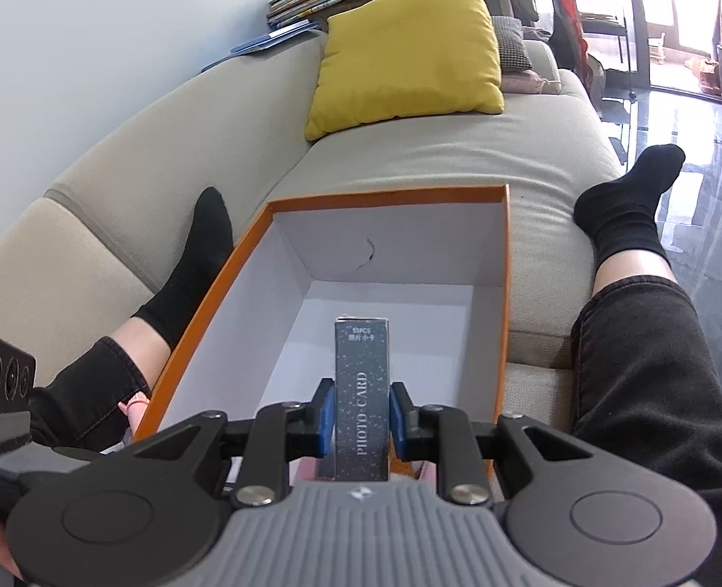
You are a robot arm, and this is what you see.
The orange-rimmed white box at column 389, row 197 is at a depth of 0.296 m.
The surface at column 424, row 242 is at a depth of 0.327 m.
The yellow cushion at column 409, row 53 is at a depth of 0.627 m.
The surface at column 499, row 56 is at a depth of 0.653 m.
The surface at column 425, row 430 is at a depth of 0.093 m.
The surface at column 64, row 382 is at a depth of 0.304 m.
